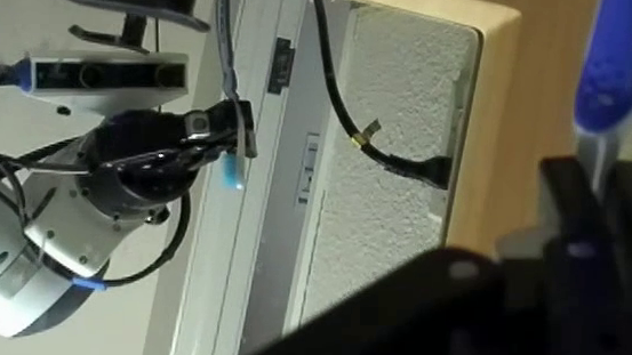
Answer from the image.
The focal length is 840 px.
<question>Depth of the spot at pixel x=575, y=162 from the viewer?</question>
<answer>15.8 centimeters.</answer>
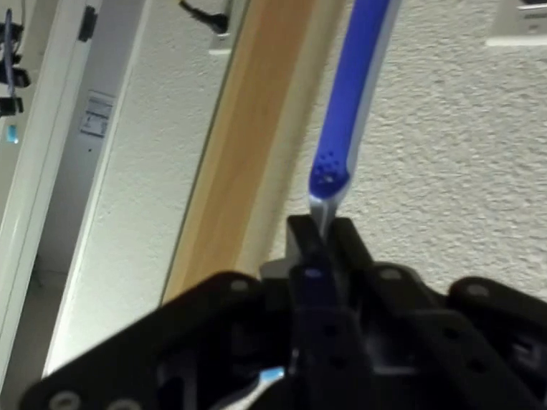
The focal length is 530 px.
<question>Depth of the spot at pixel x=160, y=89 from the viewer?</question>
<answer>87.6 centimeters.</answer>
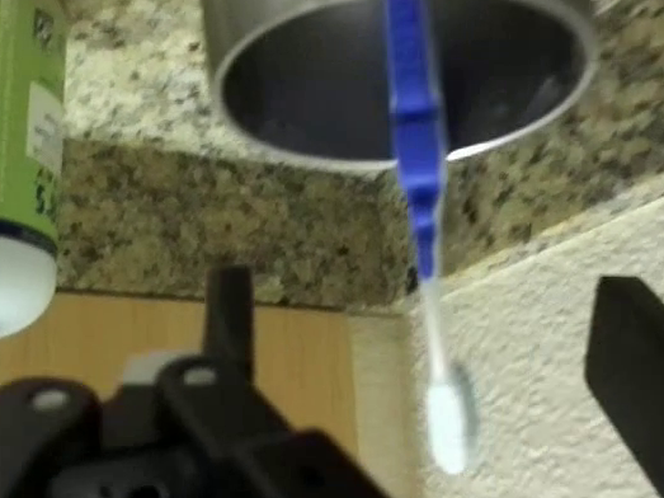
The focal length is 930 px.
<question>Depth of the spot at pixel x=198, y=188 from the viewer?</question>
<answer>47.1 centimeters.</answer>
